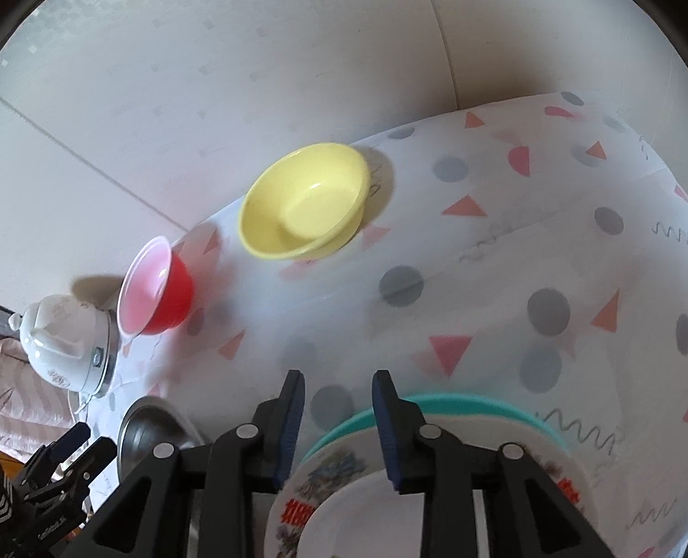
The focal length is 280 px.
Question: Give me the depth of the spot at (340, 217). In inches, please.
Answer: 9.4 inches or so.

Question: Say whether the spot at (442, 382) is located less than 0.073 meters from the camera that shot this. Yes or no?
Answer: no

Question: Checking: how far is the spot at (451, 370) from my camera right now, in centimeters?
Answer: It's roughly 16.2 centimeters from the lens.

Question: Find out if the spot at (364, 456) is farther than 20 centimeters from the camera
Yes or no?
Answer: no

